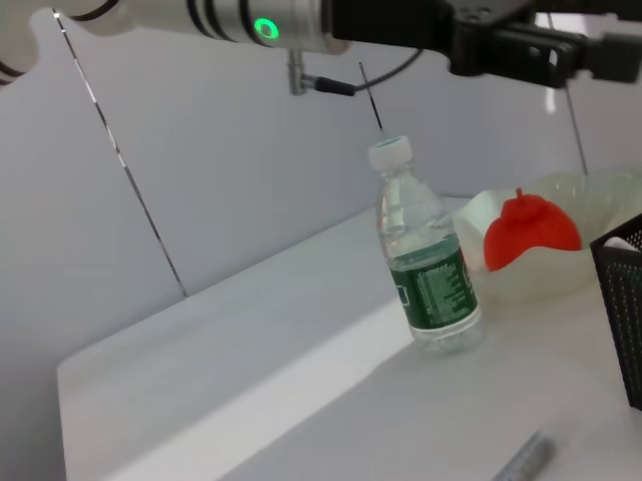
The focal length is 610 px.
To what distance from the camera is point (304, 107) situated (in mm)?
956

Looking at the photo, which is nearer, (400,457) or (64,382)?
(400,457)

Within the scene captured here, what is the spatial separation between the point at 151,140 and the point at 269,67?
208 mm

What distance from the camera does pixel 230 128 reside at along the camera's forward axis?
91.7 centimetres

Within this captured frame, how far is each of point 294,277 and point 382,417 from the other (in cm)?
40.2

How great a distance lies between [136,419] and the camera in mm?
589

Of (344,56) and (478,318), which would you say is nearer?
(478,318)

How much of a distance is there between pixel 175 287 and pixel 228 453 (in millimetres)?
480

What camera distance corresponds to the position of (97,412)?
63.7 cm

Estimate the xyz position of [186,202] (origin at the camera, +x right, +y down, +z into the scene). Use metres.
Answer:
(-0.211, -0.058, 0.908)

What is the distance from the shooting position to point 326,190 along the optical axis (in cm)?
99.3

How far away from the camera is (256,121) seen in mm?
930

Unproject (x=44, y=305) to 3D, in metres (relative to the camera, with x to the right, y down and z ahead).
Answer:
(-0.392, 0.088, 0.849)

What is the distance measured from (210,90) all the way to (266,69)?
3.66 inches

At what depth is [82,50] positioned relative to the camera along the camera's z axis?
2.704 feet

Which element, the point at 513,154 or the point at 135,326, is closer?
the point at 513,154

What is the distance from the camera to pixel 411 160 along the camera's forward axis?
463mm

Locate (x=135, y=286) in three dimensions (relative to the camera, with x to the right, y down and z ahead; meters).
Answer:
(-0.281, 0.065, 0.896)

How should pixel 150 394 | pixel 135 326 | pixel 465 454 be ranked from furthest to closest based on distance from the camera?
pixel 135 326, pixel 150 394, pixel 465 454

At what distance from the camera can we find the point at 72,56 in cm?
82.1

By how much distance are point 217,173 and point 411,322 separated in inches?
20.20

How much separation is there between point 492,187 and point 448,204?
7.3 centimetres

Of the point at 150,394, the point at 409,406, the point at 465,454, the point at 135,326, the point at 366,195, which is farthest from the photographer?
the point at 366,195
